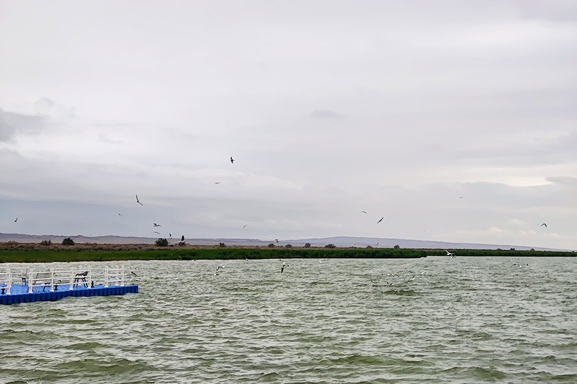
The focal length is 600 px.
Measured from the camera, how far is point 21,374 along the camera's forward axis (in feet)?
59.9

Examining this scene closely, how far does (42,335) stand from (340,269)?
56489mm

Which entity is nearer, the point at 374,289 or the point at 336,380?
the point at 336,380

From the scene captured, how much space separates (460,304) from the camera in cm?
3775

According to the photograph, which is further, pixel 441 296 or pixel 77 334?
pixel 441 296

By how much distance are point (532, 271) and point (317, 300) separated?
165ft

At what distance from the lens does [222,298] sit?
129ft

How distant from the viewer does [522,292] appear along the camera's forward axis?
46.8 metres

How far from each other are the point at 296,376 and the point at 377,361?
3.52 metres

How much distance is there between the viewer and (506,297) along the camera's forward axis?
140 ft

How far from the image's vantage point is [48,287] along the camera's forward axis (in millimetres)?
38219

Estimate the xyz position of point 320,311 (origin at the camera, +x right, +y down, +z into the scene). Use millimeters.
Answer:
(1769, 6613, 33281)

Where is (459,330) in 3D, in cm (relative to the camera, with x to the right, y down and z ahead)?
(776, 627, 2734)

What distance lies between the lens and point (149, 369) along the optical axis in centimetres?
1903

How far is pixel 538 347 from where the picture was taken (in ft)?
77.3

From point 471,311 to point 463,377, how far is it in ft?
55.4

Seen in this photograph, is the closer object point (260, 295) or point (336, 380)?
point (336, 380)

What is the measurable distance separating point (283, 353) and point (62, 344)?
8376 millimetres

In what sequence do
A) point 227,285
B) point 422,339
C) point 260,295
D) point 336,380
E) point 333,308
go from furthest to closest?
point 227,285
point 260,295
point 333,308
point 422,339
point 336,380

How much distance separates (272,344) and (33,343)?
910 cm

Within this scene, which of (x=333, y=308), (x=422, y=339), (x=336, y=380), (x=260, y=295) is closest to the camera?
(x=336, y=380)

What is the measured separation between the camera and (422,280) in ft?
192

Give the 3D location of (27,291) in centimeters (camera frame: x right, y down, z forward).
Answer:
(-1559, 596, 3606)
